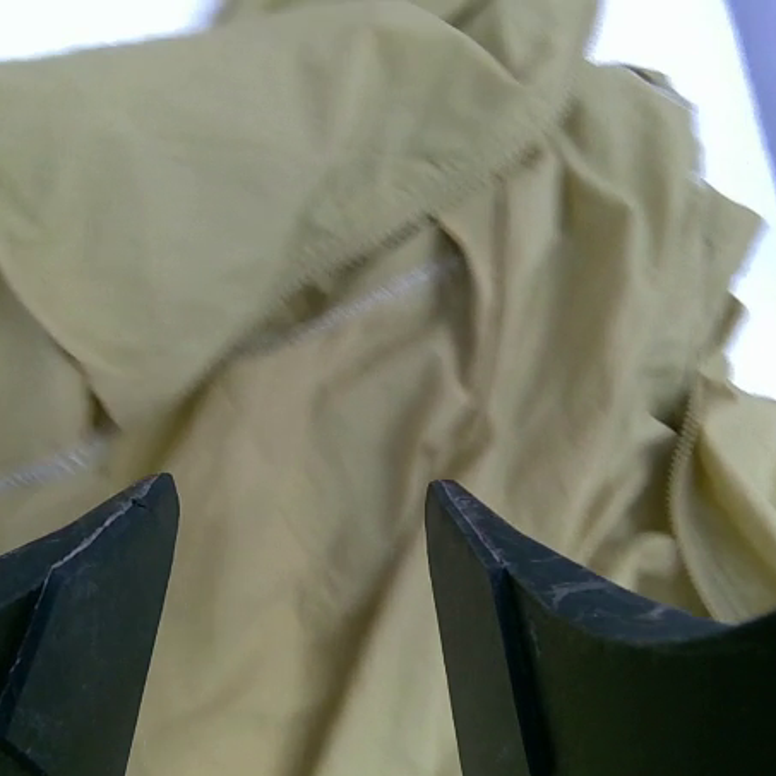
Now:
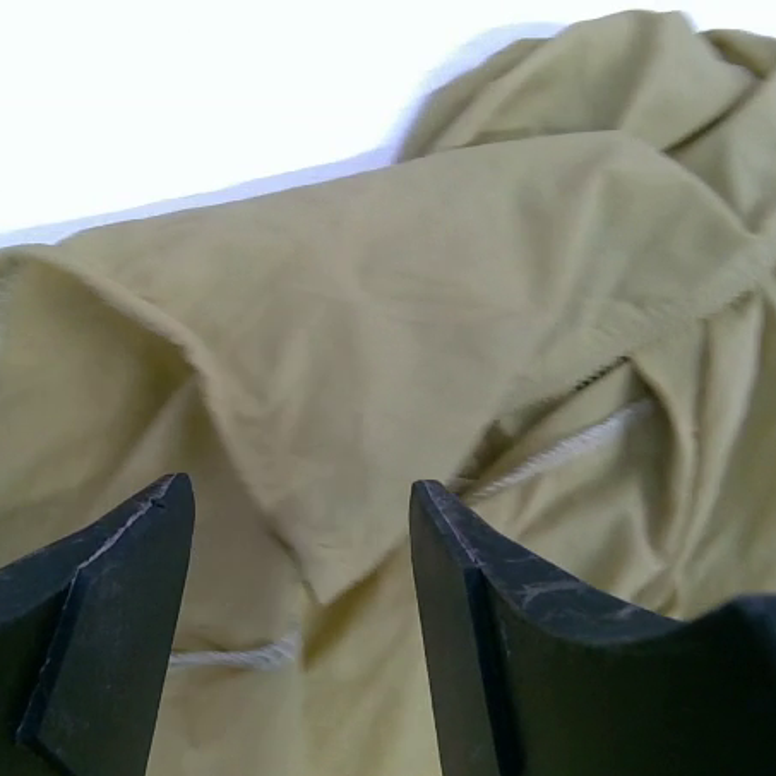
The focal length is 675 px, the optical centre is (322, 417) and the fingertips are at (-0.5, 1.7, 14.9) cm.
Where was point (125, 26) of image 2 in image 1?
out of view
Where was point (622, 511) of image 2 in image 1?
[433, 353]
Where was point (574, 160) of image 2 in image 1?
[349, 18]
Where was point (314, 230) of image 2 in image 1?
[98, 83]
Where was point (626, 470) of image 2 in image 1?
[436, 319]
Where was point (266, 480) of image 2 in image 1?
[48, 303]
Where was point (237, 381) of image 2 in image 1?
[18, 219]
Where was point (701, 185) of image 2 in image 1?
[471, 43]
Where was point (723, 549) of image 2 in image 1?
[549, 404]
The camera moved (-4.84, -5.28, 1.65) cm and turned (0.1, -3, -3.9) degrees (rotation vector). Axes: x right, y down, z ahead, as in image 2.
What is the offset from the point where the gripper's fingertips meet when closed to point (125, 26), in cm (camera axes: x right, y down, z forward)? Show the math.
In image 1: out of view, so can't triangulate
Depth by eye: about 19.3 cm
Right of the camera = (x - centre x) * depth / focal length = (125 - 322) * 19.3 / 675 = -5.6 cm
Down from the camera = (y - centre y) * depth / focal length = (26 - 417) * 19.3 / 675 = -11.2 cm
From the fingertips = (right, down, depth) - fingertips = (-5.6, -11.2, 19.3) - (-0.5, 1.7, 14.9) = (-5.1, -12.9, 4.4) cm
Is that point where the fingertips would close? no
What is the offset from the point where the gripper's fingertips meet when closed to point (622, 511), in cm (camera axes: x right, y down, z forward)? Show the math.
In image 1: (433, 353)
Lens distortion: small
Without the rotation = (433, 353) rotated by (-0.1, 3, 3.9) degrees = (474, 363)
Disparity in x = 474 - 622 = -148 px
Pixels from centre = 474 - 322 = 152 px
Depth = (focal length * move right - pixels from centre * move ahead) / disparity = (675 * (-4.84) - 152 * 1.65) / (-148) = (-3267 - 250.8) / (-148) = -3517.8 / (-148) = 23.8 cm
Right of the camera = (x - centre x) * depth / focal length = (622 - 322) * 23.8 / 675 = 10.6 cm
Down from the camera = (y - centre y) * depth / focal length = (511 - 417) * 23.8 / 675 = 3.3 cm
From the fingertips = (right, down, depth) - fingertips = (10.6, 3.3, 23.8) - (-0.5, 1.7, 14.9) = (11.1, 1.6, 8.9) cm
Is that point where the fingertips would close? no
